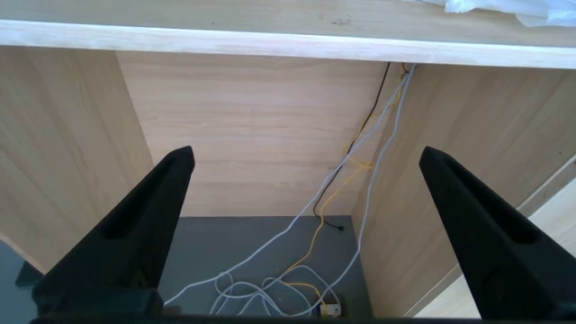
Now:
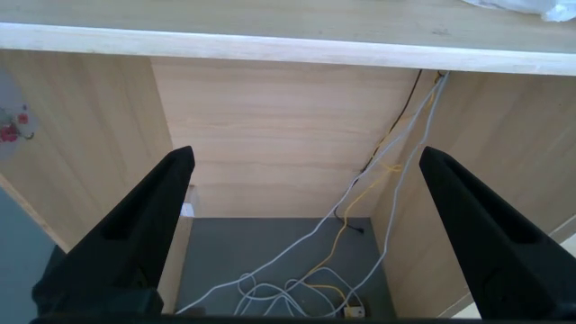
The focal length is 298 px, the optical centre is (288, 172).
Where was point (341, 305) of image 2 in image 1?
[317, 302]
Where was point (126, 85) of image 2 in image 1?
[88, 82]
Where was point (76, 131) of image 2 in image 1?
[26, 127]
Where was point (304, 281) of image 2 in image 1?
[282, 279]
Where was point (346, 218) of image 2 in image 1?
[322, 216]
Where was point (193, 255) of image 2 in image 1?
[171, 253]
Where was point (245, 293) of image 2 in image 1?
[221, 292]
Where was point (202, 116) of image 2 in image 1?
[173, 114]
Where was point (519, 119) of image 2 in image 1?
[474, 113]
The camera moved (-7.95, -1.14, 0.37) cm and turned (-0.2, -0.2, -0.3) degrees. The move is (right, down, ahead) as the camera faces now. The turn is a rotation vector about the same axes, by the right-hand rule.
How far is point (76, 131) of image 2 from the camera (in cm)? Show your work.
Same point in image 1: (26, 127)
Lens distortion: small
Without the rotation = (26, 127) rotated by (0.2, 0.2, 0.3) degrees = (28, 125)
Disparity in x = 28 − 76 = -48 px
Pixels from centre = 28 − 288 = -260 px
Depth = (focal length × move right − pixels from centre × move ahead) / disparity = (298 × (-7.95) − (-260) × 0.37) / (-48) = (-2369.1 − (-96.2)) / (-48) = -2272.9 / (-48) = 47.4 cm
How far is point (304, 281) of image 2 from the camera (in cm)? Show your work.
Same point in image 1: (282, 279)
Lens distortion: small
Without the rotation = (282, 279) rotated by (0.2, 0.2, 0.3) degrees = (282, 278)
Disparity in x = 282 − 304 = -22 px
Pixels from centre = 282 − 288 = -6 px
Depth = (focal length × move right − pixels from centre × move ahead) / disparity = (298 × (-7.95) − (-6) × 0.37) / (-22) = (-2369.1 − (-2.22)) / (-22) = -2366.88 / (-22) = 107.6 cm
